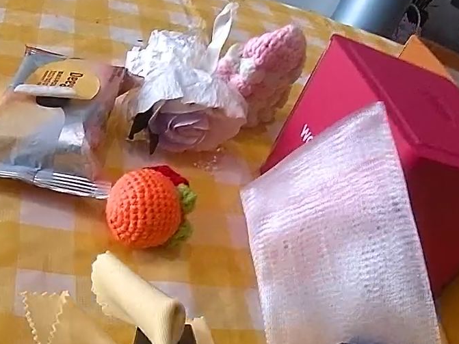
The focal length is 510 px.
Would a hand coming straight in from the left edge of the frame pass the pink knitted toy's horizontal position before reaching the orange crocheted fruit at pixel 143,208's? No
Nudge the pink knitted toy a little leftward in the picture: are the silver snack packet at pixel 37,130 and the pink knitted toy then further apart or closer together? Closer together
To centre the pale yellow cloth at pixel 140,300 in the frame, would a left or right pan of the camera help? Left
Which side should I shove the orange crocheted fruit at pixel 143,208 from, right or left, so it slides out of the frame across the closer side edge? Right
